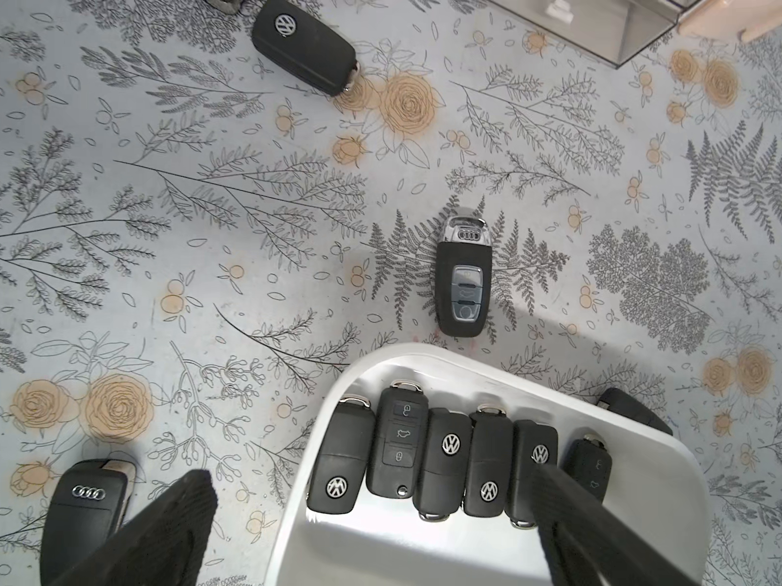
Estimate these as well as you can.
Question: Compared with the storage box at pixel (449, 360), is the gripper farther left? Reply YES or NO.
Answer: YES.

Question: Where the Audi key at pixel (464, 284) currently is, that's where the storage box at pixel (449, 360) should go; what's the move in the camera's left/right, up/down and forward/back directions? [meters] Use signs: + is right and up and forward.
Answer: [0.024, 0.038, 0.056]

